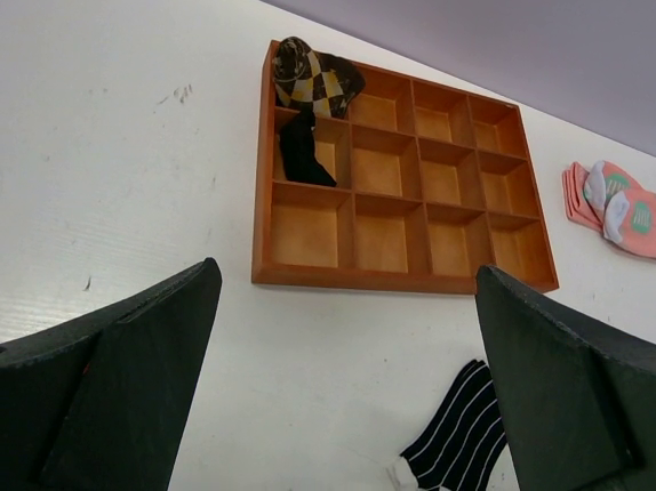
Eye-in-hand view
TCP lateral offset to the short black white-striped fabric sock (cm; count left as positive) = -9
